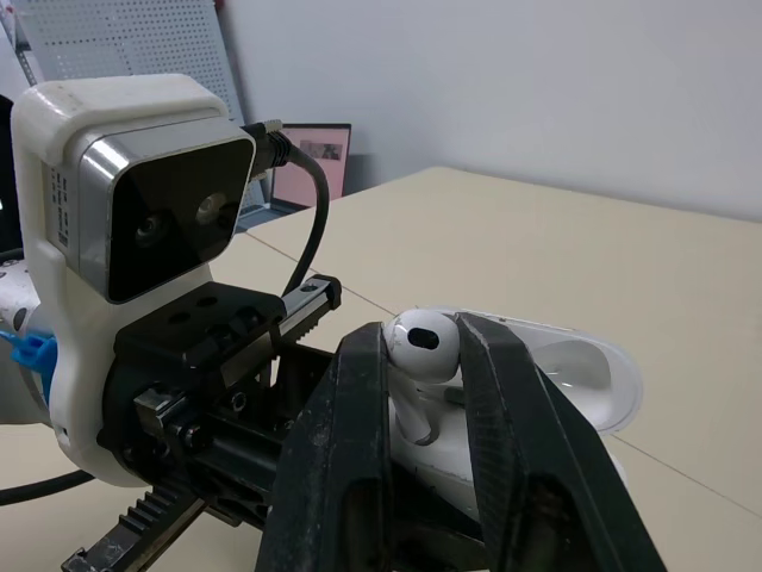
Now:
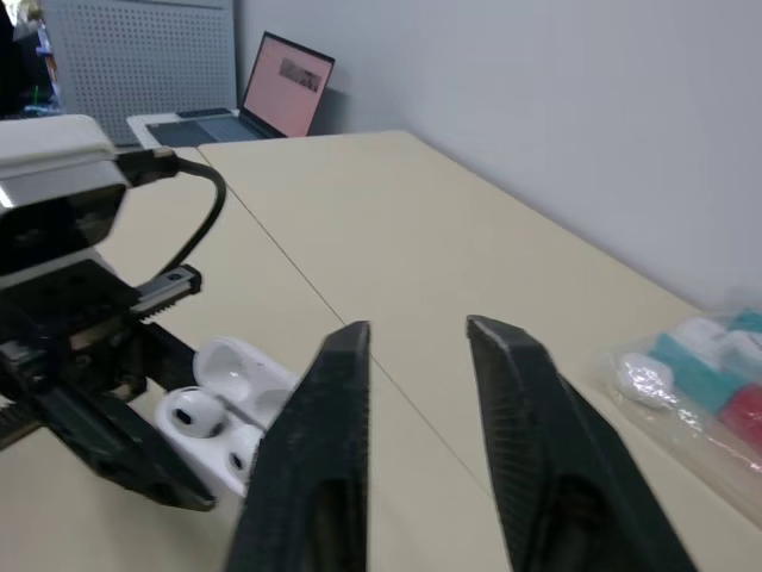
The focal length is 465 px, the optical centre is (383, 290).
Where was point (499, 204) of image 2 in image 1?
[566, 200]
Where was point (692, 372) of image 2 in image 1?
out of view
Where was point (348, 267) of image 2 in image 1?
[440, 296]
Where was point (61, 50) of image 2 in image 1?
hidden
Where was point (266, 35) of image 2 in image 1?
hidden
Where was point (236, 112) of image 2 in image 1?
[267, 205]
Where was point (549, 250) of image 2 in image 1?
[643, 226]
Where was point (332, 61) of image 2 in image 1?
[349, 126]
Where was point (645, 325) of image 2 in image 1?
out of view
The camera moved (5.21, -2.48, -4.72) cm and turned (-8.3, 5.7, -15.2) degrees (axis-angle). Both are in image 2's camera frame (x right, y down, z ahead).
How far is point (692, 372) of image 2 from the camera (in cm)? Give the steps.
Same point in image 1: out of view, so can't triangulate
Depth ≈ 41.3 cm
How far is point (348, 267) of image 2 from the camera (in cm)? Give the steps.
Same point in image 1: (440, 296)
Lens distortion: small
Corrected for the turn = (440, 296) rotated by (8.3, -5.7, 15.2) degrees = (399, 238)
Disparity in x = 399 - 348 = 51 px
Pixels from centre = 399 - 383 = 16 px
Depth = (focal length · move right - pixels from centre · move ahead) / disparity = (465 · 5.21 - 16 · (-4.72)) / 51 = (2422.65 - (-75.52)) / 51 = 2498.17 / 51 = 49.0 cm
